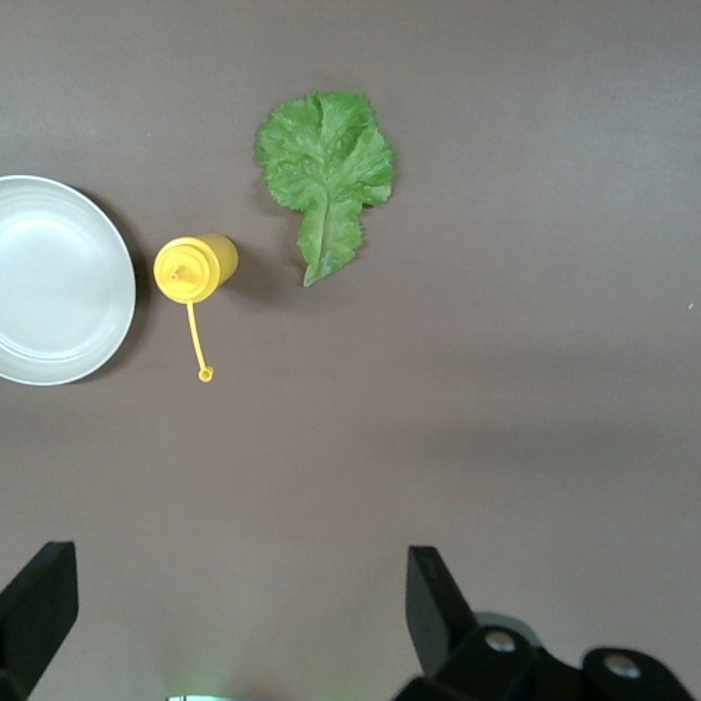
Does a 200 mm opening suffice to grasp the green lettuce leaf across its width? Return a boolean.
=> True
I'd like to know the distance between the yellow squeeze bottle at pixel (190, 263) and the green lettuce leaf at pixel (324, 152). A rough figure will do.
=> About 188 mm.
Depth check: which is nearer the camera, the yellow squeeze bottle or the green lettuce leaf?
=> The yellow squeeze bottle.
